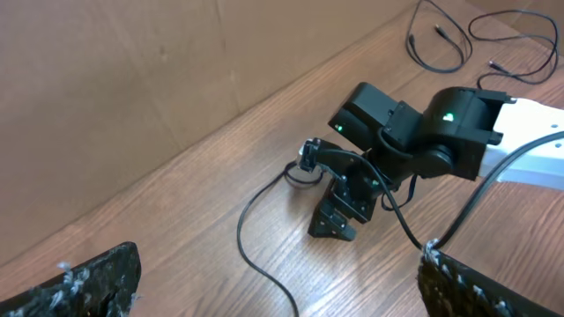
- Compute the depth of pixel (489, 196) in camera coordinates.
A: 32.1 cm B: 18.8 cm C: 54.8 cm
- C
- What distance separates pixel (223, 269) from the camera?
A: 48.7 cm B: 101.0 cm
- A
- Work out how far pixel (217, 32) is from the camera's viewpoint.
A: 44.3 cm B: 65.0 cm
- A
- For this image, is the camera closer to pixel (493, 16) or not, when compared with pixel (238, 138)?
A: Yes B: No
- B
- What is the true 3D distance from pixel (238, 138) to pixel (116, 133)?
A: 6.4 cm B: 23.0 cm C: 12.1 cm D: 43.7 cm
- B
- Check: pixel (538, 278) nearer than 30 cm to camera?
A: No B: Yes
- A
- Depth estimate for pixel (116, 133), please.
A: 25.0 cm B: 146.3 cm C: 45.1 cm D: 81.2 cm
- C
